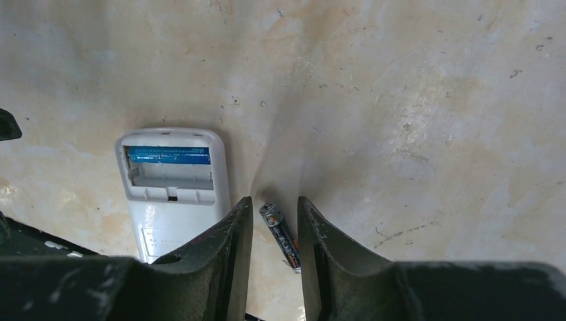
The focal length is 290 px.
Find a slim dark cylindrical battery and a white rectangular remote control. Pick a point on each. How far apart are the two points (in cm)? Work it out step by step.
Slim dark cylindrical battery: at (281, 237), depth ≈ 15.6 cm
White rectangular remote control: at (170, 226), depth ≈ 14.8 cm
Offset in the image plane ≈ 5.8 cm
Depth offset = 15.6 - 14.8 = 0.8 cm
Total distance = √(offset in the image plane² + depth offset²) = √(5.8² + 0.8²) = 5.9 cm
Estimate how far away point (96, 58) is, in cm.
14.0
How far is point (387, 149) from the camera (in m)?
0.134
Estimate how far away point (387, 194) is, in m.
0.142
